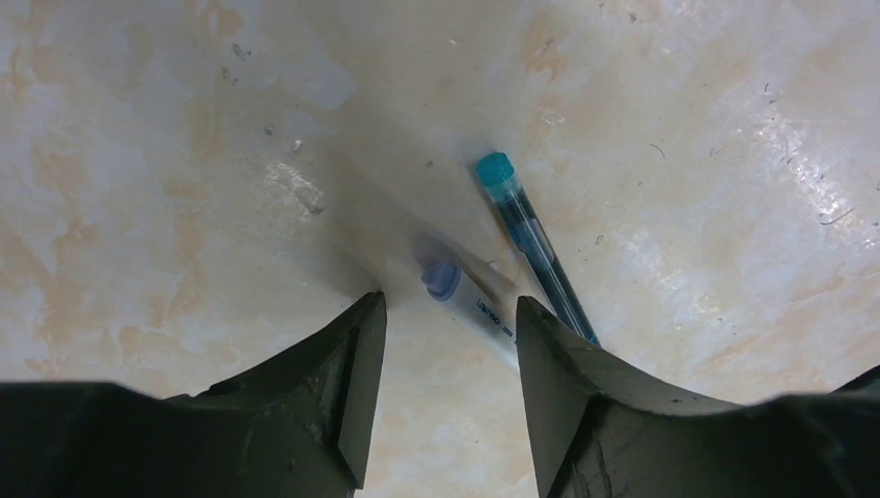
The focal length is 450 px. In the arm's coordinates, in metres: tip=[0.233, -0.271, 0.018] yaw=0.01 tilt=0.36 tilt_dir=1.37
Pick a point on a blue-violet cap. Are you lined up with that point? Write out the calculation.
Blue-violet cap: at (443, 280)
Where the gripper would land: (447, 304)
Offset right in the picture ≈ -0.002 m
Offset up in the picture ≈ 0.011 m
Picture right, in the arm's axes = (cos(yaw), sin(yaw)) = (cos(0.01), sin(0.01)) = (1.000, 0.010)
Picture up, in the arm's axes = (-sin(yaw), cos(yaw)) = (-0.010, 1.000)
Move = offset right × picture right + offset up × picture up = -0.002 × (1.000, 0.010) + 0.011 × (-0.010, 1.000) = (-0.002, 0.011) m
New position = tip + move = (0.233, -0.271) + (-0.002, 0.011) = (0.231, -0.260) m
Length of the move = √((-0.002)² + 0.011²) = 0.011 m
Lined up (within 0.02 m)? 0.011 < 0.02, so yes
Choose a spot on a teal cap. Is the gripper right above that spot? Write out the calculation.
Teal cap: at (495, 169)
Where the gripper would land: (447, 304)
Offset right in the picture ≈ 0.012 m
Offset up in the picture ≈ 0.049 m
Picture right, in the arm's axes = (cos(yaw), sin(yaw)) = (cos(0.01), sin(0.01)) = (1.000, 0.010)
Picture up, in the arm's axes = (-sin(yaw), cos(yaw)) = (-0.010, 1.000)
Move = offset right × picture right + offset up × picture up = 0.012 × (1.000, 0.010) + 0.049 × (-0.010, 1.000) = (0.012, 0.049) m
New position = tip + move = (0.233, -0.271) + (0.012, 0.049) = (0.245, -0.222) m
Length of the move = √(0.012² + 0.049²) = 0.050 m
Lined up (within 0.02 m)? 0.050 ≥ 0.02, so no
